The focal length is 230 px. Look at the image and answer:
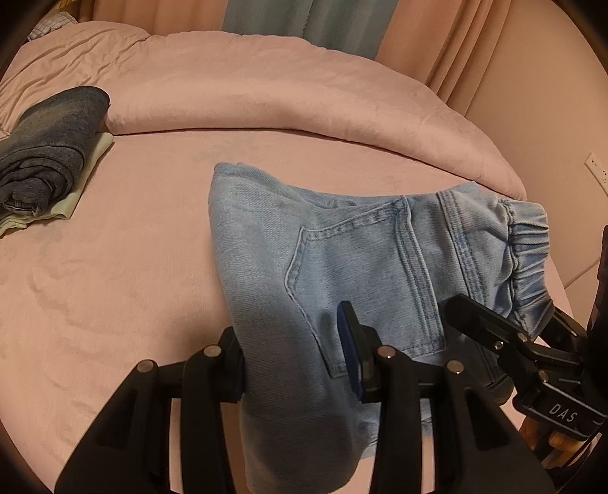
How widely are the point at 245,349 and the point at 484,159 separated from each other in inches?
24.46

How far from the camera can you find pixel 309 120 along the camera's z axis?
316mm

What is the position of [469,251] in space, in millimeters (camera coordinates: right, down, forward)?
(105, 1, 124)

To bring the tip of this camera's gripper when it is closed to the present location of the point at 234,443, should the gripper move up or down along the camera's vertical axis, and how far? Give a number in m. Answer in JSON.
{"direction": "down", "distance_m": 0.090}

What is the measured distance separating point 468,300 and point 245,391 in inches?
4.87

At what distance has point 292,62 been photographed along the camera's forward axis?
0.43 meters

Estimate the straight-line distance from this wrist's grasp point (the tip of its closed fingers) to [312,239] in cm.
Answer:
4.3

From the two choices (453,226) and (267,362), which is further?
(453,226)

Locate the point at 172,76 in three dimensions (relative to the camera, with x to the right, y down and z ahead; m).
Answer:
(-0.222, -0.290, 0.264)

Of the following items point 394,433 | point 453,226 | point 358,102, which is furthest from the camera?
point 358,102

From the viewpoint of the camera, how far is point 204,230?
0.20 m

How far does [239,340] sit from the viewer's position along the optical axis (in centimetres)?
9.0

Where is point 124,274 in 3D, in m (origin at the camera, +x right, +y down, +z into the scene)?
(-0.152, 0.022, 0.153)

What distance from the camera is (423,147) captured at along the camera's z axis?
36.7 cm

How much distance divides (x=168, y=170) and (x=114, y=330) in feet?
0.63

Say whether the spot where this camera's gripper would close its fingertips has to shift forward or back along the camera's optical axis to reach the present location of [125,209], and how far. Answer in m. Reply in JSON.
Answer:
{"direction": "forward", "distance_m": 0.060}

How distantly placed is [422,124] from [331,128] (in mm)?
194

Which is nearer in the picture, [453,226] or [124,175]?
[453,226]

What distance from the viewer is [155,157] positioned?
0.802ft

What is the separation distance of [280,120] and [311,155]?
0.248ft

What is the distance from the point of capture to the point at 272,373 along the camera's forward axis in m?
0.09

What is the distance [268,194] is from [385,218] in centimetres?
7.6

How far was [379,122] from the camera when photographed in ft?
1.10

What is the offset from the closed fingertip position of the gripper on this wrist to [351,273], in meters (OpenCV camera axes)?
(0.028, -0.021, 0.005)

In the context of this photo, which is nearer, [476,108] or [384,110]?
[384,110]

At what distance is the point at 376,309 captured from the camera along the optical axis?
0.13 metres

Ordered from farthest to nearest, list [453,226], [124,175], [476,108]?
[476,108], [124,175], [453,226]
